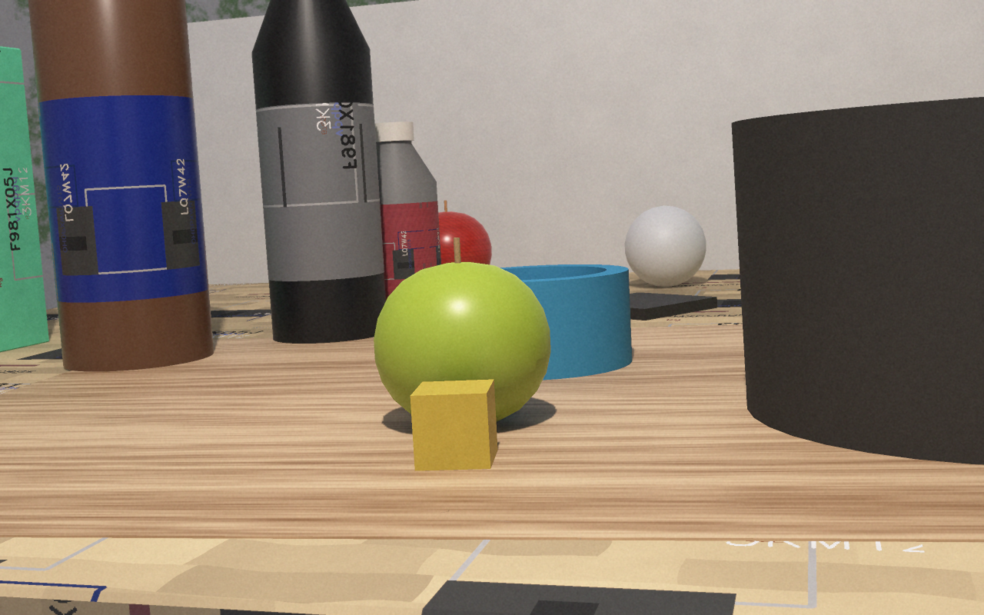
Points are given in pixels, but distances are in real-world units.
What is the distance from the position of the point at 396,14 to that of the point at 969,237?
2.883 feet

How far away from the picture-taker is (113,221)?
646 mm

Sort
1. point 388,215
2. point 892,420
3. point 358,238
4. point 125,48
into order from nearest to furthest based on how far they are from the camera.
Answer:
1. point 892,420
2. point 125,48
3. point 358,238
4. point 388,215

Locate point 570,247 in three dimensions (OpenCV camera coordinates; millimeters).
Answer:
(78, -60, 1135)

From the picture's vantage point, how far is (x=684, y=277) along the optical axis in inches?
37.31

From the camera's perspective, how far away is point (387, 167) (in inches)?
31.72

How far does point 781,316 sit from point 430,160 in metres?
0.78

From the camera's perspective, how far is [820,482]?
353mm

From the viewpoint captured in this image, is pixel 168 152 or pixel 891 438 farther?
pixel 168 152

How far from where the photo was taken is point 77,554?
1.059 feet

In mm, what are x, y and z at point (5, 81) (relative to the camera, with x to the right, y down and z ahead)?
(-330, -154, 776)

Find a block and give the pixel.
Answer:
(454, 425)

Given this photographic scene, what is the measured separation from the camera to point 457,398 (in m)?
0.39

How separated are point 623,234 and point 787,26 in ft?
0.80

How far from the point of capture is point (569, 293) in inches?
21.71

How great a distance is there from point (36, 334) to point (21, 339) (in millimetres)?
15

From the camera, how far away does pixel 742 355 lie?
59.5 centimetres

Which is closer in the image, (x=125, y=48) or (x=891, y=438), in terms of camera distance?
(x=891, y=438)
